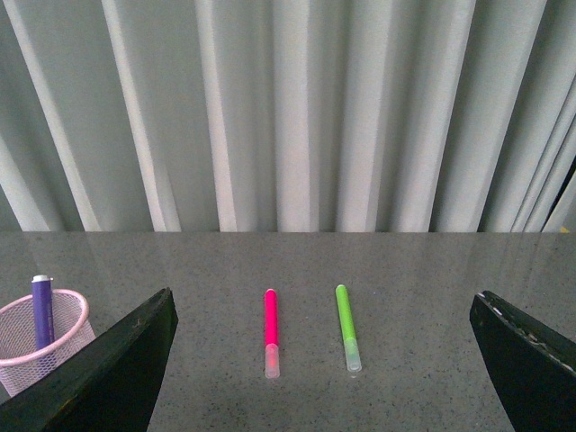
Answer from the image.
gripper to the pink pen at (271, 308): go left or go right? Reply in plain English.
Measured against the claw, the pink pen at (271, 308) lies left.
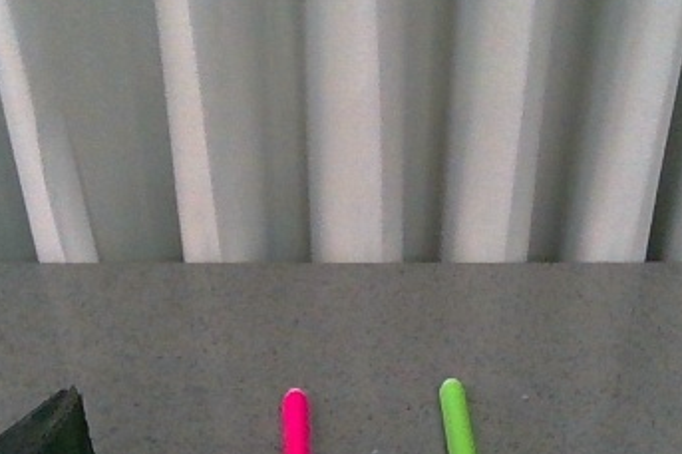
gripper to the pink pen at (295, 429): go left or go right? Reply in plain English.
Measured against the claw, the pink pen at (295, 429) lies left.
